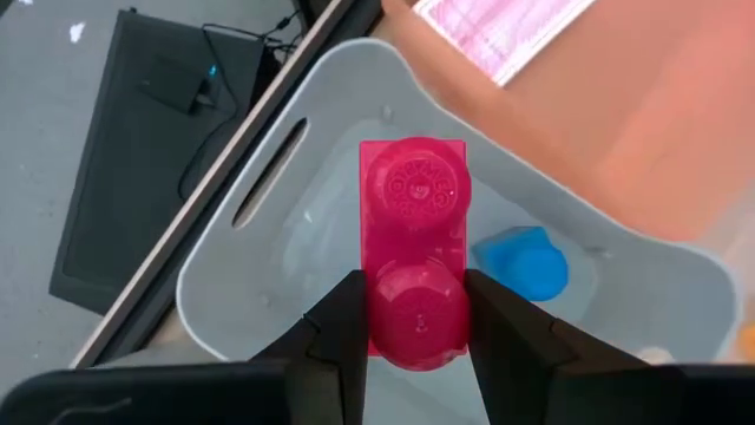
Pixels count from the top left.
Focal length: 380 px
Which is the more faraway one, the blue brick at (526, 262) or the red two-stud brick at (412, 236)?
blue brick
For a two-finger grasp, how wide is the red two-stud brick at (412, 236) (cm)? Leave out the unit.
2.8
